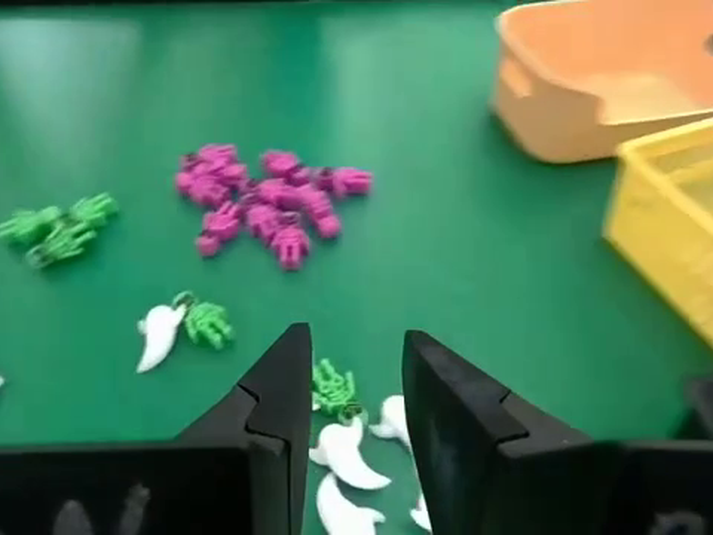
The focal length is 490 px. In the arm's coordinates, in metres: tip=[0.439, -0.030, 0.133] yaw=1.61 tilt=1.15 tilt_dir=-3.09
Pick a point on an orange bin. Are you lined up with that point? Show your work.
Orange bin: pixel (621, 69)
Going straight down, the gripper lands at: (347, 507)
Offset right in the picture ≈ 0.218 m
Offset up in the picture ≈ 0.292 m
Picture right, in the arm's axes = (cos(yaw), sin(yaw)) = (cos(1.61), sin(1.61)) = (-0.039, 0.999)
Picture up, in the arm's axes = (-sin(yaw), cos(yaw)) = (-0.999, -0.039)
Move = offset right × picture right + offset up × picture up = 0.218 × (-0.039, 0.999) + 0.292 × (-0.999, -0.039) = (-0.300, 0.206) m
Target = tip + move = (0.439, -0.030) + (-0.300, 0.206) = (0.139, 0.176) m
Length of the move = √((-0.300)² + 0.206²) = 0.364 m
Lined up (within 0.02 m)? 0.364 ≥ 0.02, so no
